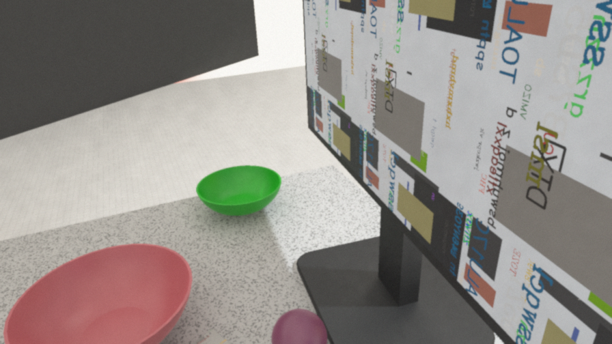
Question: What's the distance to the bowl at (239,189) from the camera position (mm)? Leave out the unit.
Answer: 771

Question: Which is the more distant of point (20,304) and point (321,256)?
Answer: point (321,256)

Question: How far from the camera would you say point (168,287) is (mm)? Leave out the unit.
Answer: 522

